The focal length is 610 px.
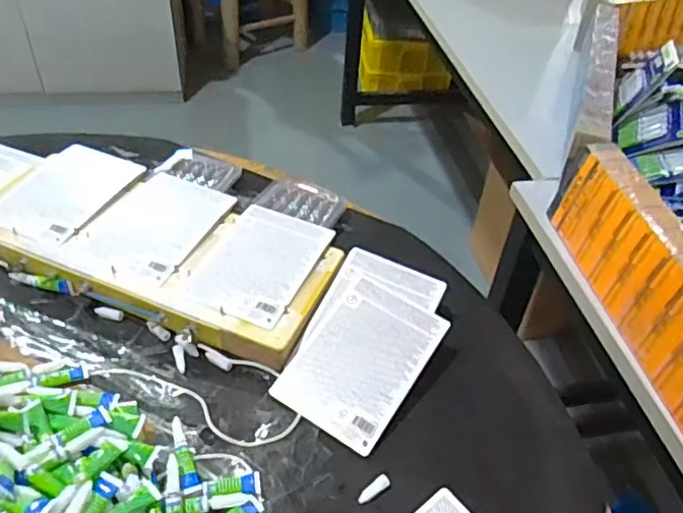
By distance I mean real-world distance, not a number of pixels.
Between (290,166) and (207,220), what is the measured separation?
165.0 cm

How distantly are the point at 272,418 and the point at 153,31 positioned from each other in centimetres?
207.3

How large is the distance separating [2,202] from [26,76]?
191.0 centimetres

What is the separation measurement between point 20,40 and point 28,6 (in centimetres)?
14.3

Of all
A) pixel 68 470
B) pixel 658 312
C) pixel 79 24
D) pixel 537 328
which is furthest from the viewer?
pixel 79 24

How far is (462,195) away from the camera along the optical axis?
2185 millimetres

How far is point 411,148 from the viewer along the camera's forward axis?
2.47 metres

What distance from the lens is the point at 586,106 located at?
87.8 centimetres

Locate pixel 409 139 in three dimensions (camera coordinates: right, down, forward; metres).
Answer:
(0.277, -0.476, 2.517)

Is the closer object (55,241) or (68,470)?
(68,470)

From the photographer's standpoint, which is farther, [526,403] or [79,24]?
[79,24]

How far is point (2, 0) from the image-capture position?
2157 millimetres

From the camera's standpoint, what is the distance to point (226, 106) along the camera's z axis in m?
2.56

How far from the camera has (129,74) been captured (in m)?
2.41

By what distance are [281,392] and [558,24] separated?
1.34 metres

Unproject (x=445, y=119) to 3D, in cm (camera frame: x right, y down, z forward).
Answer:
(42.1, -55.2, 248.4)

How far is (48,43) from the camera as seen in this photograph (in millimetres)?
2279

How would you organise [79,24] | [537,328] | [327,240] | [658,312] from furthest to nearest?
[79,24], [537,328], [327,240], [658,312]

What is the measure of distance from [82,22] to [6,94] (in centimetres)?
45.7

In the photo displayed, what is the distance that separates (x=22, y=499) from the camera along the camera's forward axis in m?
0.49

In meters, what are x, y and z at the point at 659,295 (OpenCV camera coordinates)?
(0.334, 0.041, 0.646)

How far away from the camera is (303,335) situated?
64.5 centimetres
